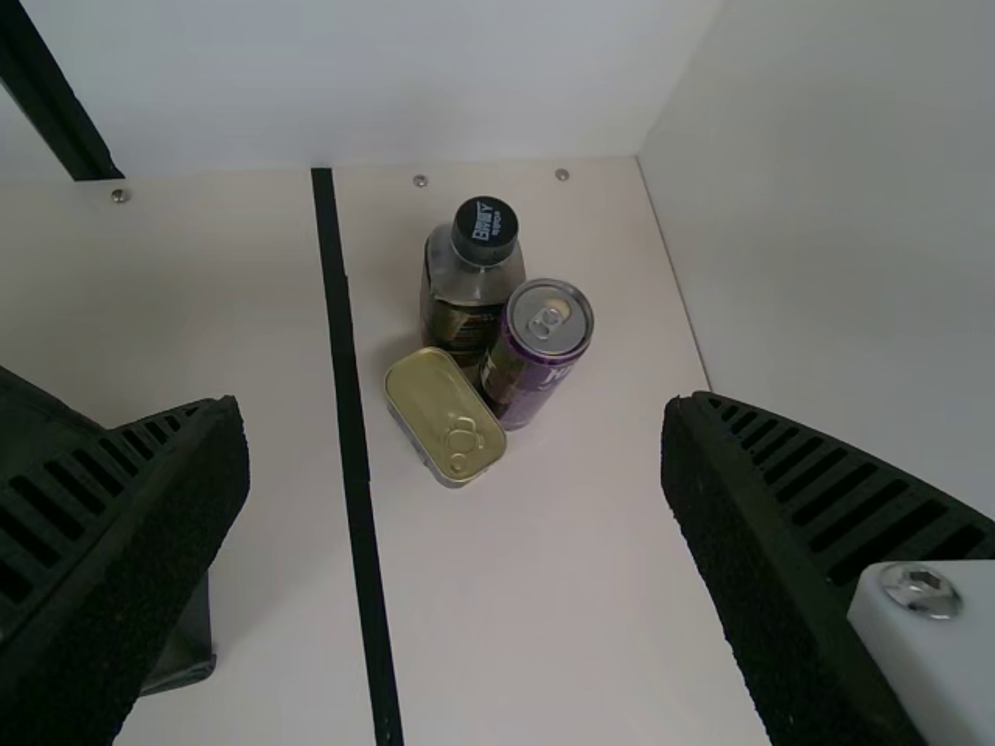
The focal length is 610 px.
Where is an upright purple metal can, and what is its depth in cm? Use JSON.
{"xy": [537, 366], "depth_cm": 36.9}
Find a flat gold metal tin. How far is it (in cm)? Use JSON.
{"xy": [443, 411], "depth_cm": 44.3}
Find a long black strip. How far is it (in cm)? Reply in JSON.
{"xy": [350, 437], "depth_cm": 47.2}
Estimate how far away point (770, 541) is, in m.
0.075
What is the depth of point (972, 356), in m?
0.317
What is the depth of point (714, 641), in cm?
46.3
